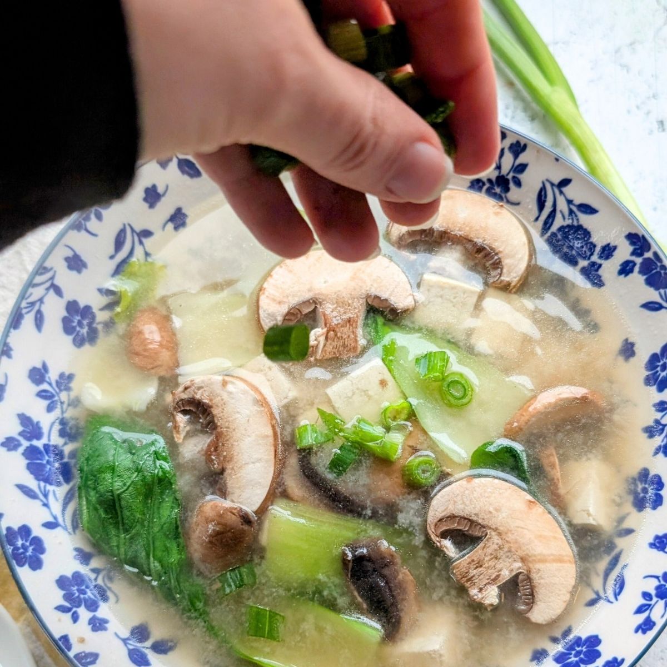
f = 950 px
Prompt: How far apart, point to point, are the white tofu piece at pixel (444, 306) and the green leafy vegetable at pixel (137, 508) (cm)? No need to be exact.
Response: 10 centimetres

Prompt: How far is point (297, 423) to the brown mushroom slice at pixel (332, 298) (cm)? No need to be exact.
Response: 4 centimetres

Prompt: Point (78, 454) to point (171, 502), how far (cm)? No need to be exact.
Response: 3 centimetres

